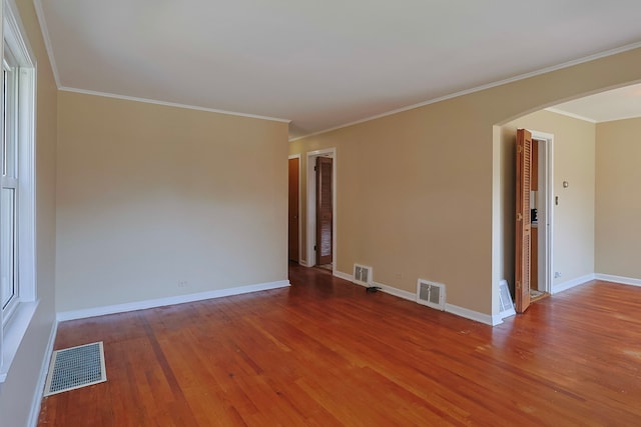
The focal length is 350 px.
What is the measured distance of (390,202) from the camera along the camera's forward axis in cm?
482

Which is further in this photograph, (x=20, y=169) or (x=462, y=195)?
(x=462, y=195)

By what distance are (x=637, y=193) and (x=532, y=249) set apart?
1.92 m

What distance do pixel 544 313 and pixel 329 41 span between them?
3.70 meters

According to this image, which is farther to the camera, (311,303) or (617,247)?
(617,247)

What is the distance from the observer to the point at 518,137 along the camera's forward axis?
3920 mm

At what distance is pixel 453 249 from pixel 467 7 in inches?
101

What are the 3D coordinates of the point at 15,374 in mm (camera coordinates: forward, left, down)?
(1617, 1396, 738)

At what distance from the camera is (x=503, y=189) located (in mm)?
4012

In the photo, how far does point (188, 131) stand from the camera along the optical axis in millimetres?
4418

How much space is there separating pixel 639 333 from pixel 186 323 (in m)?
4.45

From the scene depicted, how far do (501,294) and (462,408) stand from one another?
6.85 ft

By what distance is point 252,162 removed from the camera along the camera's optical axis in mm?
4914

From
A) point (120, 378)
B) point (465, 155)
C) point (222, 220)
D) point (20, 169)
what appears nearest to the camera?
point (20, 169)

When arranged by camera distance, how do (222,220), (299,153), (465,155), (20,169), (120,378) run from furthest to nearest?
(299,153) > (222,220) > (465,155) > (120,378) > (20,169)

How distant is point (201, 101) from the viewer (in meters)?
4.20

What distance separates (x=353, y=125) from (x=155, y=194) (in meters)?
2.98

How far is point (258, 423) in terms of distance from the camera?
81.4 inches

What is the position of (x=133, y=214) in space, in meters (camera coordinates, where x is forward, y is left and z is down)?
(4.10, 2.17, 0.01)

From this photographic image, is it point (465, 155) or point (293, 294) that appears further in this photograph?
point (293, 294)

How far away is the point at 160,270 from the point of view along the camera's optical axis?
14.0 ft

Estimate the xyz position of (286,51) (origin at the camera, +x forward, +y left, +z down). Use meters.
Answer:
(2.76, 0.26, -1.27)

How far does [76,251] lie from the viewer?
12.5 feet
